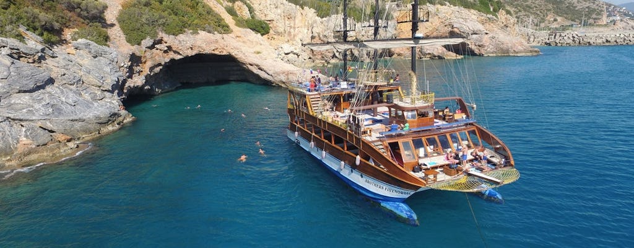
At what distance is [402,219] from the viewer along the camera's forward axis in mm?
19641

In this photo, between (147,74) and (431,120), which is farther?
(147,74)

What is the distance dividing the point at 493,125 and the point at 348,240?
24564 millimetres

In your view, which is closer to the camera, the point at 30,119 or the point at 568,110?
the point at 30,119

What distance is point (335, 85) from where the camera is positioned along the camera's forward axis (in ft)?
106

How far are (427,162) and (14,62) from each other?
118 ft

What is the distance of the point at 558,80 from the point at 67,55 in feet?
235

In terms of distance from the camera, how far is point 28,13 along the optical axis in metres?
38.2

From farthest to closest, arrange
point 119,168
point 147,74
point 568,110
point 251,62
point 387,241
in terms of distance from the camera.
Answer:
point 251,62 → point 147,74 → point 568,110 → point 119,168 → point 387,241

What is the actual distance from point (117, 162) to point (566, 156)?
113 ft

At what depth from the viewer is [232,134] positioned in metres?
36.0

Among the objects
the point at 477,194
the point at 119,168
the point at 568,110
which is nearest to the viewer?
the point at 477,194

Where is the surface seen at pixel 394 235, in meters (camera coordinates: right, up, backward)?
(3.96, -5.74, -18.50)

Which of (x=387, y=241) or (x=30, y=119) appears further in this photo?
(x=30, y=119)

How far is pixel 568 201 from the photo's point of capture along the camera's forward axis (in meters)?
20.8

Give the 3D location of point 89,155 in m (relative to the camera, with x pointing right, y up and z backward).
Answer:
(-18.81, -2.59, -29.80)

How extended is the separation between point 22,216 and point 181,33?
40181mm

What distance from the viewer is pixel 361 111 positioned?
2881cm

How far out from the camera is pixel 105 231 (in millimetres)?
18984

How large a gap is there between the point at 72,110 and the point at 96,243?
70.4 feet

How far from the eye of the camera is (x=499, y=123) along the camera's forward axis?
3647 cm

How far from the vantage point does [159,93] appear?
58594 millimetres

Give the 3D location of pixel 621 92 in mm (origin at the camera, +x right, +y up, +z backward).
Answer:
(42228, 4416, -49906)
